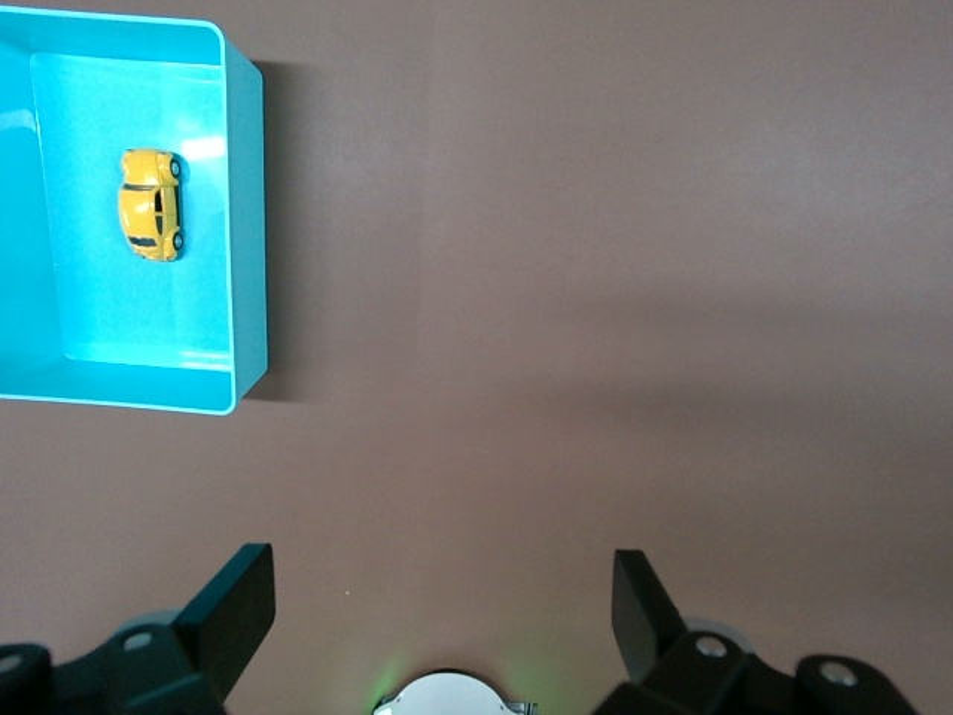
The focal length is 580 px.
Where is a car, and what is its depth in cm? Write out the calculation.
Location: (151, 215)
Endpoints: (148, 149), (152, 259)
Size in pixels = √((152 − 148)² + (259 − 149)²) = 110 px
Actual size ≈ 10.3 cm
Distance from the camera = focal length × actual size ÷ size in pixels = 580 × 10.3 ÷ 110 = 54.3 cm
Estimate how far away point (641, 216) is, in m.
0.561
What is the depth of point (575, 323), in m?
0.589
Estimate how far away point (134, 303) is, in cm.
59.7
